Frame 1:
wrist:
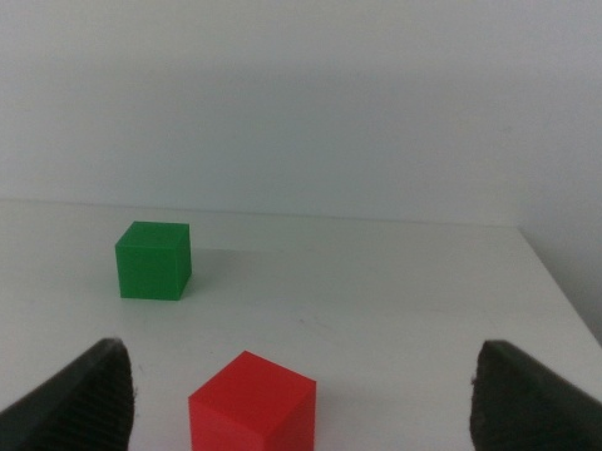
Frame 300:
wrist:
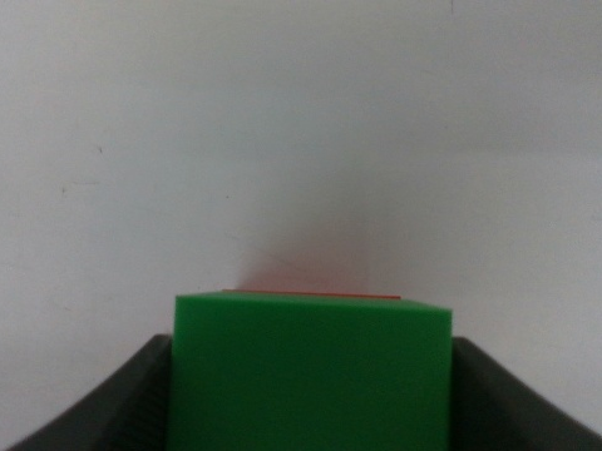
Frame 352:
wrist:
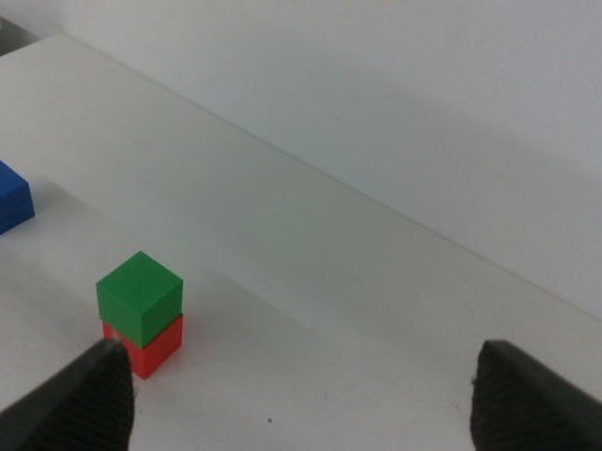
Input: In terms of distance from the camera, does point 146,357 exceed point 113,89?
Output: Nope
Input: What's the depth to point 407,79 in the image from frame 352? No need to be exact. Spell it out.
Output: Sixty-five centimetres
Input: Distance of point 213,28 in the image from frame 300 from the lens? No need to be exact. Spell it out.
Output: Twenty-two centimetres
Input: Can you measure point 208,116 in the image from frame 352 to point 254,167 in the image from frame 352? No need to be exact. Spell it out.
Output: Twelve centimetres
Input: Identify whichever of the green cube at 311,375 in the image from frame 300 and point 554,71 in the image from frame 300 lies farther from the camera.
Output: Point 554,71 in the image from frame 300
